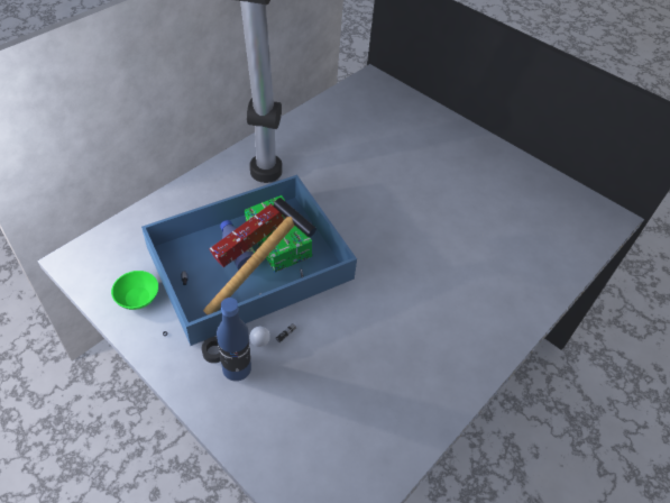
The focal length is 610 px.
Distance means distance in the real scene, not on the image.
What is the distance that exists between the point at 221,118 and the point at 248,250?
609mm

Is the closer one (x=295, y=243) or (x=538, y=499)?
(x=295, y=243)

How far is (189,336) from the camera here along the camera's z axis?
1.263m

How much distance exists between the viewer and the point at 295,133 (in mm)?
1747

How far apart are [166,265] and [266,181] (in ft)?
1.167

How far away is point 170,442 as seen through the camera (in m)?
1.824

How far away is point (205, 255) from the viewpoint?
1.444 meters

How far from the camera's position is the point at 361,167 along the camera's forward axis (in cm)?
167.2

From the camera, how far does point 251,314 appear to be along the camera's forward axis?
1.324m

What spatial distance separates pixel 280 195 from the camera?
1.491 metres

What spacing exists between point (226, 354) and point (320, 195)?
1.871 ft

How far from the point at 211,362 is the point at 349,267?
0.365m

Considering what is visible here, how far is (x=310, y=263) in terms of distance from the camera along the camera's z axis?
1449 mm

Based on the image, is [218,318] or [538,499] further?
[538,499]

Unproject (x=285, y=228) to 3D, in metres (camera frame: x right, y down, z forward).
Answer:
(-0.108, -0.051, 1.328)

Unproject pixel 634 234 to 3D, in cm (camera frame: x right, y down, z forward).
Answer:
(79.5, -4.8, 165.9)
